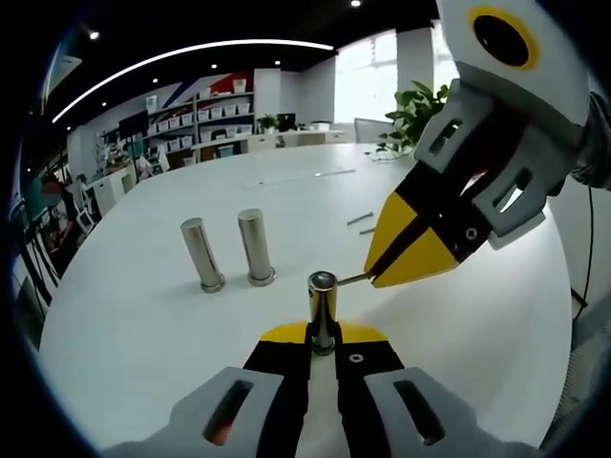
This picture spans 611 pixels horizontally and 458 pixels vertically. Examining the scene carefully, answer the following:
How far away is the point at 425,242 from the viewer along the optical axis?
83 millimetres

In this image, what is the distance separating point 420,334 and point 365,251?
4.28 inches

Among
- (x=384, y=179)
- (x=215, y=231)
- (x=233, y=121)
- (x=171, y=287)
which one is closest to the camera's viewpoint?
(x=171, y=287)

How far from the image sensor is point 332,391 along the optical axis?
0.300 ft

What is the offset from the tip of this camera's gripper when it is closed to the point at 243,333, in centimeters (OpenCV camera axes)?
(-5.7, 1.3, 1.0)

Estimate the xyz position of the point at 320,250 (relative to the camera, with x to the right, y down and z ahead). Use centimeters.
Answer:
(0.2, 1.8, 21.5)

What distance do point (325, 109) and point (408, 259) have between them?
16.615 ft

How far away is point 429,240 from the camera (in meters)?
0.081

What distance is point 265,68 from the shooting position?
3.905 m

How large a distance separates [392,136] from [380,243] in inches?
28.11

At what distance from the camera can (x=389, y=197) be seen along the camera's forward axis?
0.330ft

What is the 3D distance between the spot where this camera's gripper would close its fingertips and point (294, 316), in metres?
0.034

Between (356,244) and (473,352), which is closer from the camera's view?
(473,352)

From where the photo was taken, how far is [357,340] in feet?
0.268

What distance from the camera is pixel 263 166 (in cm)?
59.5

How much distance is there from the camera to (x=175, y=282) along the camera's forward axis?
162 millimetres

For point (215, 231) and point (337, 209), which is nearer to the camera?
point (215, 231)

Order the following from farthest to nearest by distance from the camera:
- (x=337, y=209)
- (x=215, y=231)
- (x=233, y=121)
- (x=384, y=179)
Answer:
1. (x=233, y=121)
2. (x=384, y=179)
3. (x=337, y=209)
4. (x=215, y=231)

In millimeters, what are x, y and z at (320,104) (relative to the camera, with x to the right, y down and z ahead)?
(43, -3183, 4270)

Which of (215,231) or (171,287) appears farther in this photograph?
(215,231)

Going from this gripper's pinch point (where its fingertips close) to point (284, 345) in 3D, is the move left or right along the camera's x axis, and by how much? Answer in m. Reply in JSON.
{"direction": "left", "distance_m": 0.018}

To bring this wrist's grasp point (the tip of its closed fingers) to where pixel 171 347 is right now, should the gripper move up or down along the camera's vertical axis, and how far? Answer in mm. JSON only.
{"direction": "down", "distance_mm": 27}

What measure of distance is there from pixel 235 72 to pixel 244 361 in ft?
19.682

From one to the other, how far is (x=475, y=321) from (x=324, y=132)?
131.38 inches

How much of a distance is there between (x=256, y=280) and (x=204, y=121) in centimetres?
514.6

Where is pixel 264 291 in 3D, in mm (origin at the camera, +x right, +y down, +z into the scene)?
(-45, 49, 163)

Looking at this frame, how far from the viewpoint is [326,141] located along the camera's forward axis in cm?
303.4
